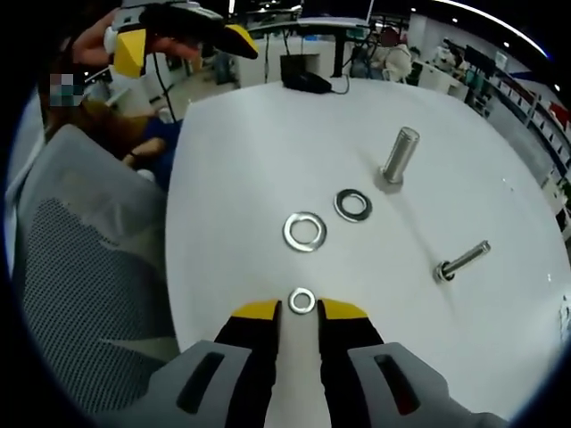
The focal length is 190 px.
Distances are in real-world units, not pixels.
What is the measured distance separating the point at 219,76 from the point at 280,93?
353.1 cm

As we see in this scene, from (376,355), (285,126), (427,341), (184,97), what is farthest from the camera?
(184,97)

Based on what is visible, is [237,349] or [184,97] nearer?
[237,349]

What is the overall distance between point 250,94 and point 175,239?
13.43 inches

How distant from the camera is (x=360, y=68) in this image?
1501mm

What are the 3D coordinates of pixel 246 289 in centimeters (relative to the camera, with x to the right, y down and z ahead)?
(-3.4, 5.3, 13.1)

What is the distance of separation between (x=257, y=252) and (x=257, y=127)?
19.2 centimetres

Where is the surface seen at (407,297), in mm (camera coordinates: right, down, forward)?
(91, 63, 121)

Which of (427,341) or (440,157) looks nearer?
(427,341)

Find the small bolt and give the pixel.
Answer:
[461,260]

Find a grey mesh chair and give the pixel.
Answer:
[80, 267]

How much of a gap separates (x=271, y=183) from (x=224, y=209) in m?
0.05

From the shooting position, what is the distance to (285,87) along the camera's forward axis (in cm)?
35.1

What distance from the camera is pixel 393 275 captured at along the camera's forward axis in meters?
0.13

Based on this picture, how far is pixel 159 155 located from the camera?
0.48 meters

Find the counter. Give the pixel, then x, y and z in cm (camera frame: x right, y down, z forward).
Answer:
[232,161], at (-7.0, -6.6, 20.9)

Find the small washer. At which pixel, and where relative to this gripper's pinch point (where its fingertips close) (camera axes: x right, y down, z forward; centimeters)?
(302,300), offset (0.4, -0.2, 0.1)

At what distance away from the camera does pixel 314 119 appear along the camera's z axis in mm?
258

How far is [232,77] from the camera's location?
269.6 centimetres

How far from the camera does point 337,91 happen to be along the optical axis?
1.114ft

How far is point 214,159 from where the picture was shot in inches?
8.43
